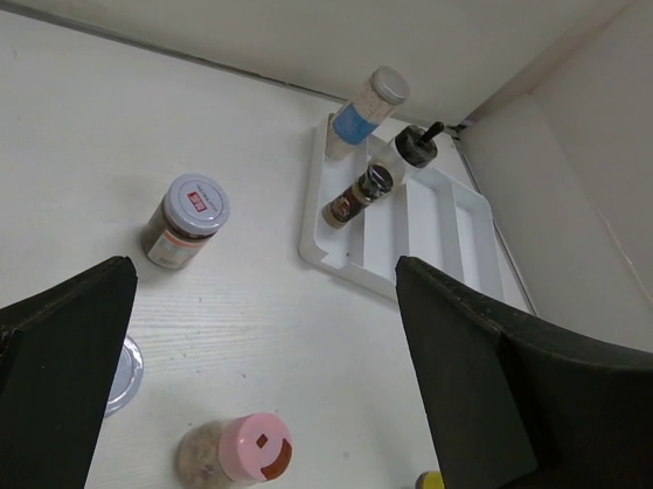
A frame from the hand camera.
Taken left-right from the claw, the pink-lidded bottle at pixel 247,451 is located 2 centimetres to the left.
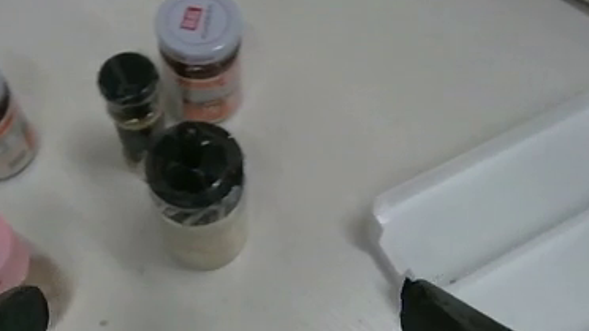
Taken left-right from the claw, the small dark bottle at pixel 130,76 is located 7 centimetres to the left.
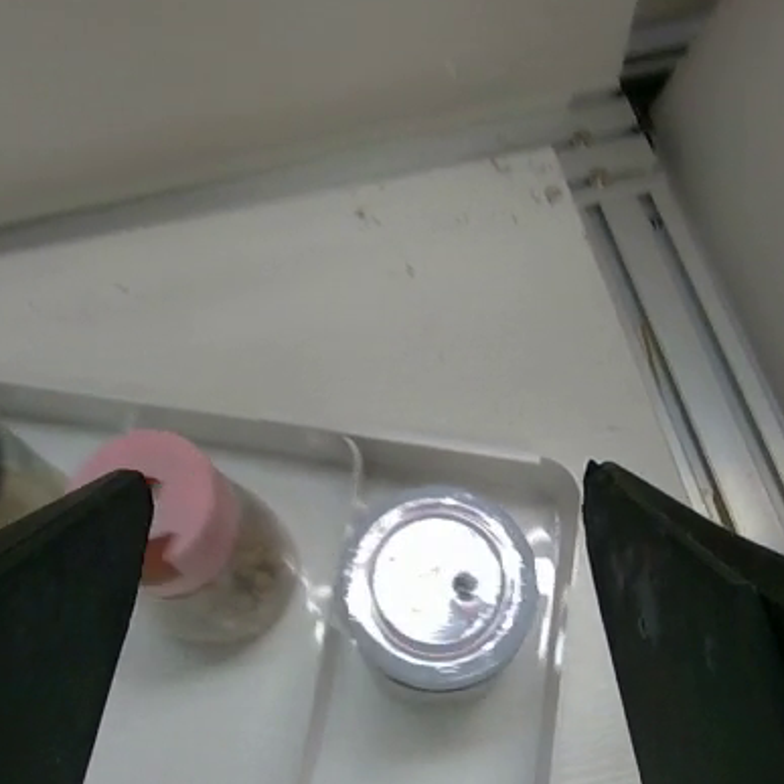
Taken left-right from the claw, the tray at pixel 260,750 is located 5 centimetres to the left.
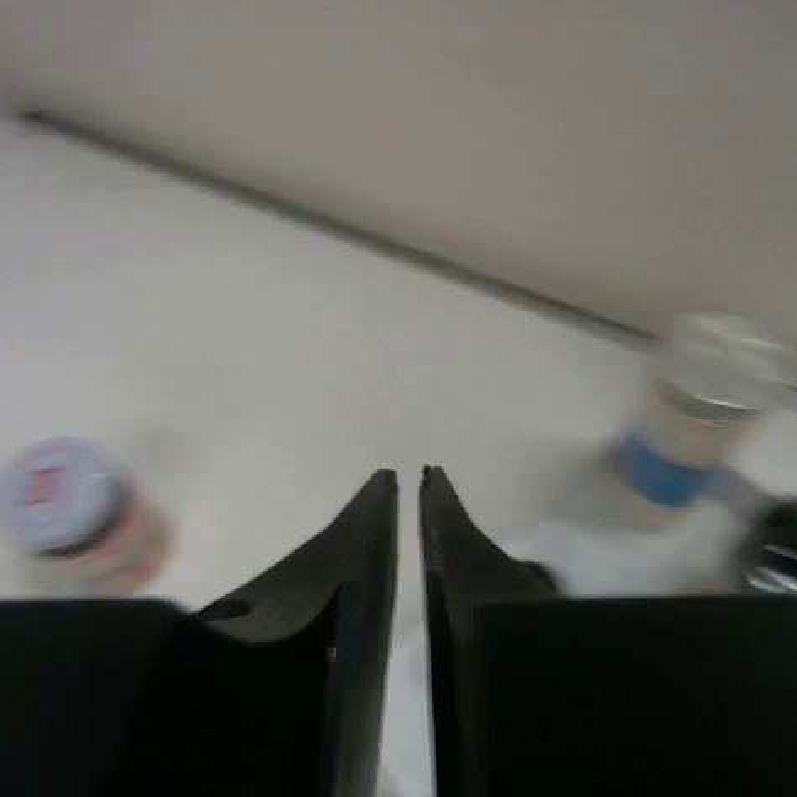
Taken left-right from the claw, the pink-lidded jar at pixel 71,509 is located 18 centimetres to the left.
